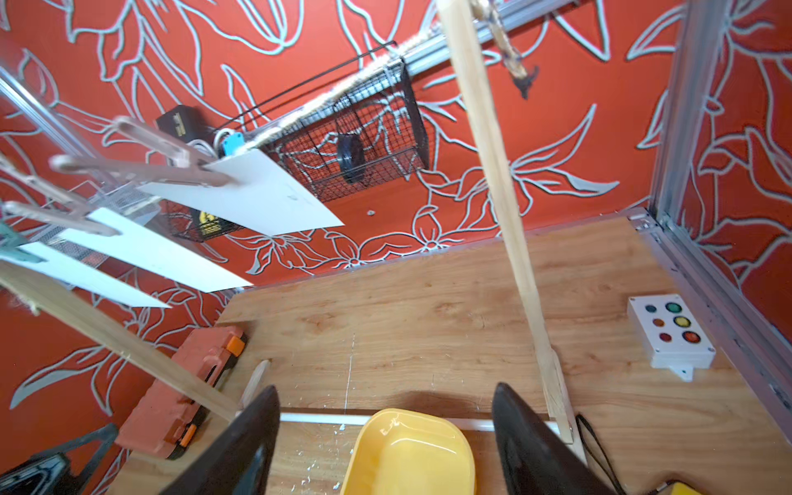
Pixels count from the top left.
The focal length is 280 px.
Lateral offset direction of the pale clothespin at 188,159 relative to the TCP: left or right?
left

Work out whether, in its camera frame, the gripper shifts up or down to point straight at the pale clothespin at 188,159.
up

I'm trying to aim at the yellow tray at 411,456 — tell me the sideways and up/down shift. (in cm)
3.3 cm right, 35.7 cm down

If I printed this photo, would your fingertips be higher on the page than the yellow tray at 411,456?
yes

